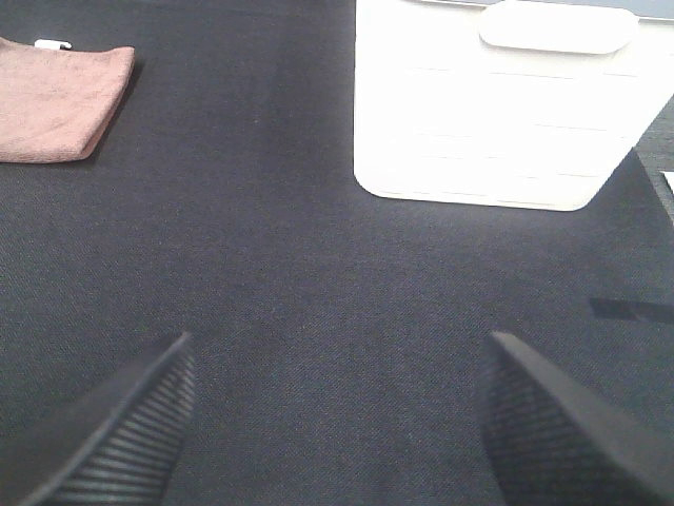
Which of these two is further from the camera: the spot at pixel <442, 489>, the spot at pixel <391, 156>? Answer in a sentence.
The spot at pixel <391, 156> is more distant.
Where along the depth axis is the spot at pixel <645, 79>, counting from the camera? Tell me briefly.
Somewhere near 33.6 centimeters.
what is distance of the spot at pixel <629, 100> to the camera
Tell me briefly.
Maybe 35.2 centimeters.
Depth of the spot at pixel <442, 38> from the viewer? Answer in a sentence.
It's about 32.5 centimeters away.
Compute the depth of the spot at pixel <70, 320> in camera coordinates. Answer in a sentence.
The depth is 37.5 centimeters.
how far the spot at pixel <70, 320> from the spot at pixel <645, 79>
Answer in a sentence.
It comes to 41.6 centimeters.
The spot at pixel <383, 348> is how far from the camera? Answer in a sentence.
The depth is 37.1 centimeters.
